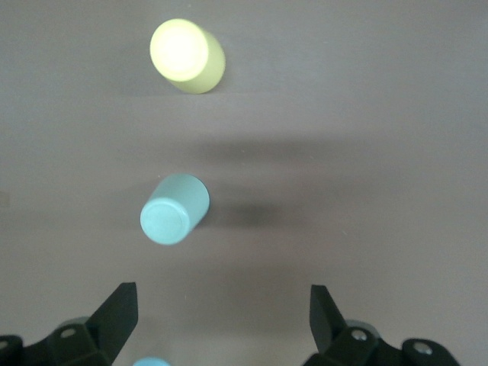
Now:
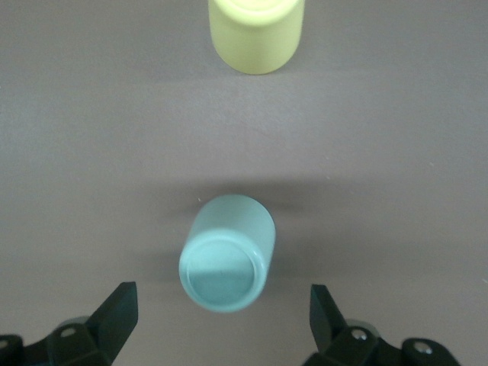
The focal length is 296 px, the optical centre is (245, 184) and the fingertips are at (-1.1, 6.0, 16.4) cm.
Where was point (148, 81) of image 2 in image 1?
[122, 96]
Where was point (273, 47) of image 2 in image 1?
[198, 85]
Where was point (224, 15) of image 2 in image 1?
[161, 74]
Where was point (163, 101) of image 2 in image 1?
[133, 109]
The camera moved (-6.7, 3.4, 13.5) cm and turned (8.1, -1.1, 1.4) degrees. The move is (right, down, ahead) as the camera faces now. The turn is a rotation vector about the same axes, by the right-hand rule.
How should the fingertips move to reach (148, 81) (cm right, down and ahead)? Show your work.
Match in image 1: (122, 96)
Lens distortion: small
Corrected for the turn = (122, 96) rotated by (-8.1, 1.1, -1.4) degrees = (131, 143)
Disparity in y = 143 − 81 = 62 px
Pixels from centre = 143 − 184 = -41 px
Depth = (focal length × move down − pixels from centre × move ahead) ÷ disparity = (296 × 3.4 − (-41) × 13.5) ÷ 62 = (1006.4 − (-553.5)) ÷ 62 = 1559.9 ÷ 62 = 25.2 cm
Right of the camera = (x − centre x) × depth ÷ focal length = (148 − 245) × 25.2 ÷ 296 = -8.3 cm
Down from the camera = (y − centre y) × depth ÷ focal length = (81 − 184) × 25.2 ÷ 296 = -8.8 cm
Offset = (right, down, depth) − fingertips = (-8.3, -8.8, 25.2) − (-1.1, 6.0, 16.4) = (-7.2, -14.8, 8.8) cm
Would closing now pinch that exact spot? no
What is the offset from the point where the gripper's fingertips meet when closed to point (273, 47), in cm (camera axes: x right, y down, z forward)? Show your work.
Match in image 1: (198, 85)
Lens distortion: small
Corrected for the turn = (198, 85) rotated by (-8.1, 1.1, -1.4) degrees = (204, 131)
Disparity in y = 131 − 47 = 84 px
Pixels from centre = 131 − 184 = -53 px
Depth = (focal length × move down − pixels from centre × move ahead) ÷ disparity = (296 × 3.4 − (-53) × 13.5) ÷ 84 = (1006.4 − (-715.5)) ÷ 84 = 1721.9 ÷ 84 = 20.5 cm
Right of the camera = (x − centre x) × depth ÷ focal length = (273 − 245) × 20.5 ÷ 296 = 1.9 cm
Down from the camera = (y − centre y) × depth ÷ focal length = (47 − 184) × 20.5 ÷ 296 = -9.5 cm
Offset = (right, down, depth) − fingertips = (1.9, -9.5, 20.5) − (-1.1, 6.0, 16.4) = (3.0, -15.5, 4.1) cm
Would closing now pinch that exact spot? no
